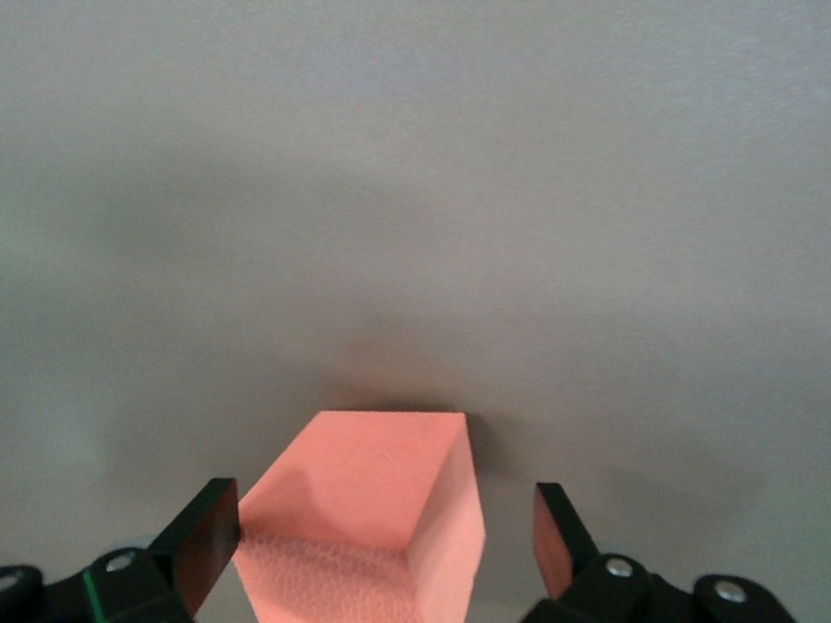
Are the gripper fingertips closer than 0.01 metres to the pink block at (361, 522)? No
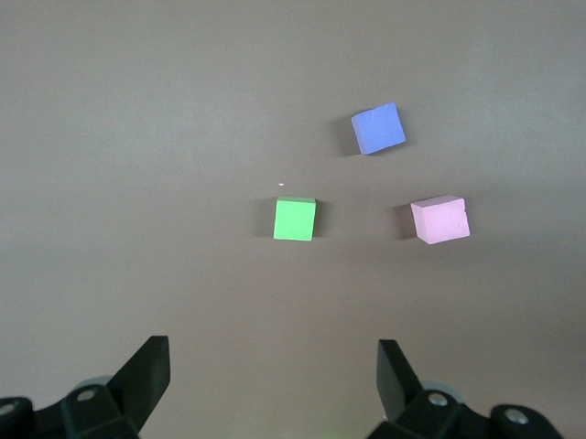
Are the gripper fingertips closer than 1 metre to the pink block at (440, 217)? Yes
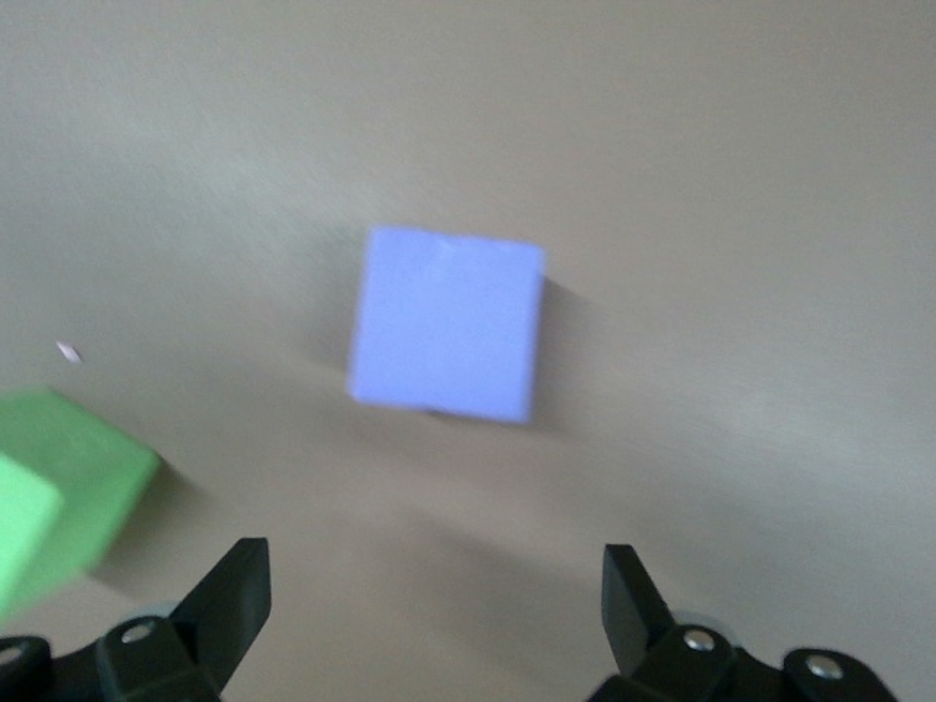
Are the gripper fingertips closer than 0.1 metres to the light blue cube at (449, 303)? Yes
